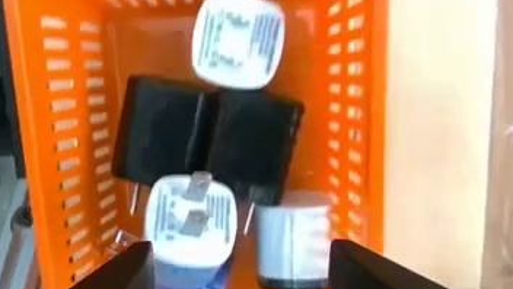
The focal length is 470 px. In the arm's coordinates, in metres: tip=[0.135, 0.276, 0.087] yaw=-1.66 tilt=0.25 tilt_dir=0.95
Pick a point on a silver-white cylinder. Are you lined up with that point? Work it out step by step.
Silver-white cylinder: at (293, 243)
Where the gripper would land: (277, 190)
Gap right in the picture ≈ 0.007 m
Gap up in the picture ≈ -0.019 m
Picture right, in the arm's axes = (cos(yaw), sin(yaw)) = (cos(-1.66), sin(-1.66)) = (-0.089, -0.996)
Picture up, in the arm's axes = (-sin(yaw), cos(yaw)) = (0.996, -0.089)
Move = gap right × picture right + gap up × picture up = 0.007 × (-0.089, -0.996) + (-0.019) × (0.996, -0.089) = (-0.020, -0.005) m
Target = tip + move = (0.135, 0.276) + (-0.020, -0.005) = (0.115, 0.271) m
Length of the move = √((-0.020)² + (-0.005)²) = 0.021 m
Lined up (within 0.02 m)? 0.021 ≥ 0.02, so no
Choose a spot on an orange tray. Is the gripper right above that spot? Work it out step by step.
Orange tray: at (357, 88)
Where the gripper would land: (277, 190)
Gap right in the picture ≈ 0.025 m
Gap up in the picture ≈ 0.037 m
Picture right, in the arm's axes = (cos(yaw), sin(yaw)) = (cos(-1.66), sin(-1.66)) = (-0.089, -0.996)
Picture up, in the arm's axes = (-sin(yaw), cos(yaw)) = (0.996, -0.089)
Move = gap right × picture right + gap up × picture up = 0.025 × (-0.089, -0.996) + 0.037 × (0.996, -0.089) = (0.035, -0.028) m
Target = tip + move = (0.135, 0.276) + (0.035, -0.028) = (0.170, 0.248) m
Length of the move = √(0.035² + (-0.028)²) = 0.045 m
Lined up (within 0.02 m)? 0.045 ≥ 0.02, so no
